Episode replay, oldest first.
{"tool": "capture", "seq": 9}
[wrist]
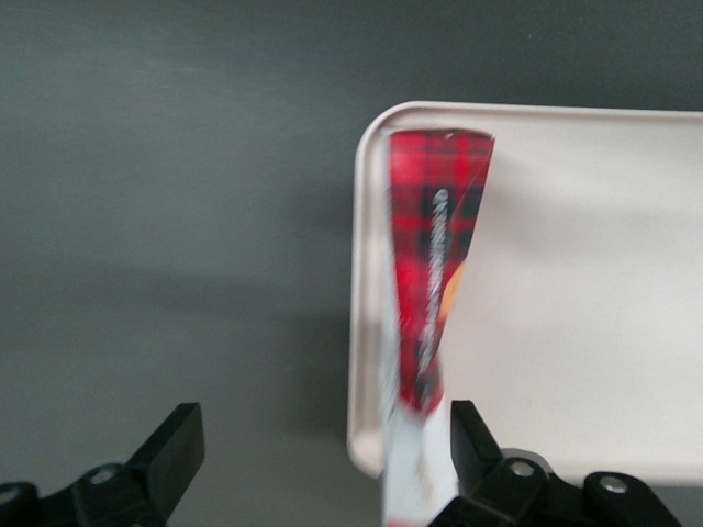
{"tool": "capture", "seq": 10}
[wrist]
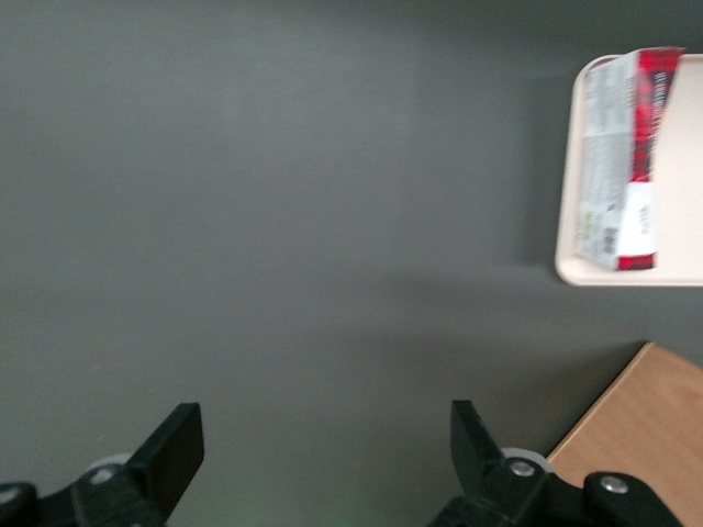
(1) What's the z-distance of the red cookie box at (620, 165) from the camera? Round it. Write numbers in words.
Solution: Forty-two centimetres
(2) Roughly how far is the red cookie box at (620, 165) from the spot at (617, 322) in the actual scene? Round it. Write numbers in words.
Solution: Twenty-three centimetres
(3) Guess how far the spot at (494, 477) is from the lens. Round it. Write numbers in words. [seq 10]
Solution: Ten centimetres
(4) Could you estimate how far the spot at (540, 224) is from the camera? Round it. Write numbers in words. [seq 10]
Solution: Fifty-two centimetres
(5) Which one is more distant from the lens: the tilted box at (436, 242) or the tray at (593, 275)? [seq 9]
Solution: The tray
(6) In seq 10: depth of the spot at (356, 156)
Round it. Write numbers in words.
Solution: Fifty-one centimetres
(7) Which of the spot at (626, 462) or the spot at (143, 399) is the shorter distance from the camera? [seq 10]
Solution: The spot at (626, 462)
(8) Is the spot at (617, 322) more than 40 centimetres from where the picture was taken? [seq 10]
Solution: Yes
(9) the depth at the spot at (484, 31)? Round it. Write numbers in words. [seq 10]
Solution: Forty-eight centimetres
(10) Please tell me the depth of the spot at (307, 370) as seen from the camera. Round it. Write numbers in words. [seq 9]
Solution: Thirty-one centimetres
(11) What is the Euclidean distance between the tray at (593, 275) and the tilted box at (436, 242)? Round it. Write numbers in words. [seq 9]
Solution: Seventeen centimetres
